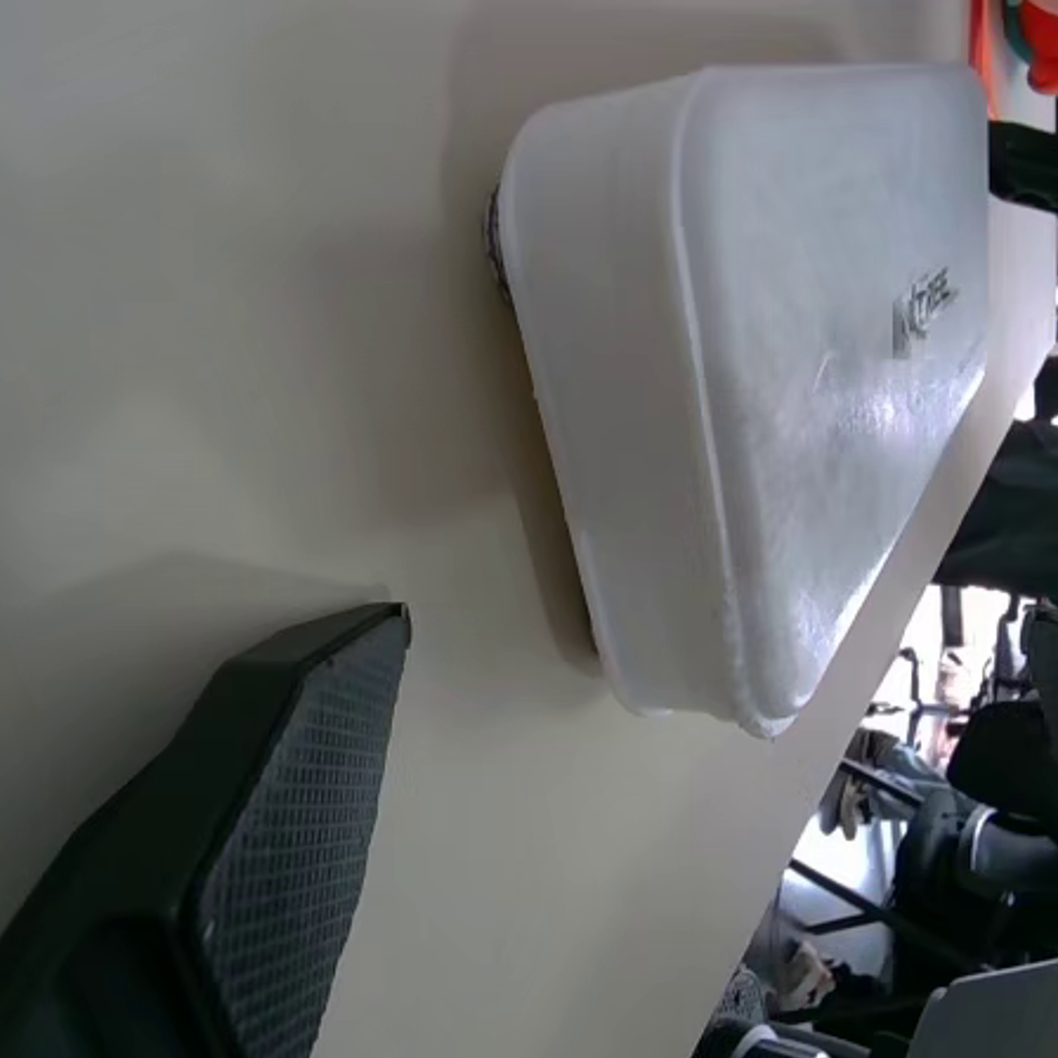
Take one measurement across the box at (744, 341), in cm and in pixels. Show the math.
Actual size ≈ 7.9 cm
Edges: (740, 67), (750, 730)
Apparent size = sqrt((750 - 740)^2 + (730 - 67)^2) = 663 px
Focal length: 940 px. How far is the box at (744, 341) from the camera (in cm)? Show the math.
Distance from the camera = focal length * actual size / apparent size = 940 * 7.9 / 663 = 11.2 cm
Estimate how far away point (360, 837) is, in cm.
8.4
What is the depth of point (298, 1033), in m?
0.070
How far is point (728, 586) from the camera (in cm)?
11.2
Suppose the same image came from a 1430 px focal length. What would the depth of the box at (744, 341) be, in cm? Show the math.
Distance from the camera = focal length * actual size / apparent size = 1430 * 7.9 / 663 = 17.0 cm
